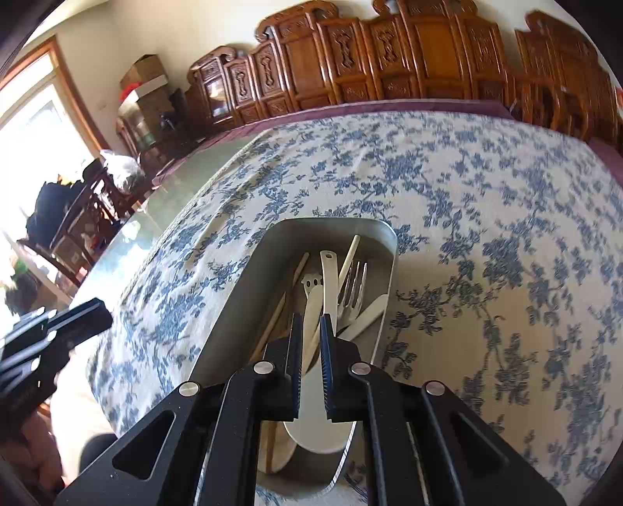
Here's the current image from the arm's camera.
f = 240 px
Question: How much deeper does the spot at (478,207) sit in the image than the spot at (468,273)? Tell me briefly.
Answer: It's 4 centimetres deeper.

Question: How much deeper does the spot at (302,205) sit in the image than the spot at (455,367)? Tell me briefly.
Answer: It's 19 centimetres deeper.

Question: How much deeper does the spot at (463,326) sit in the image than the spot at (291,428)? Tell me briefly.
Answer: It's 3 centimetres deeper.

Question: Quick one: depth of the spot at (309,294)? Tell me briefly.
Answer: I'd estimate 20 centimetres.

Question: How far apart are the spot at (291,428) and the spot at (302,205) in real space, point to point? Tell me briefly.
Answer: roughly 28 centimetres

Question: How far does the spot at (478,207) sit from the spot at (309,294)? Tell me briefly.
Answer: Estimated: 22 centimetres.

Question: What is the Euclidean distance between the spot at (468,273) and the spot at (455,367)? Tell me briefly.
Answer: Looks like 9 centimetres.

